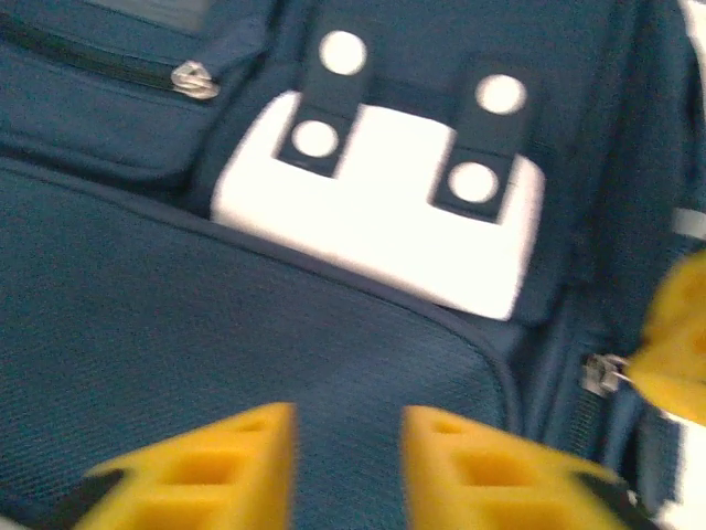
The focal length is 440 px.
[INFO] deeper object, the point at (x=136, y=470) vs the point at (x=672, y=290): The point at (x=672, y=290).
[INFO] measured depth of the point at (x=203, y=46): 6.8in.
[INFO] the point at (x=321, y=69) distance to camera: 6.6in.
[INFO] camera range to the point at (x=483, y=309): 5.8in.
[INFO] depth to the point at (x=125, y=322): 5.7in.
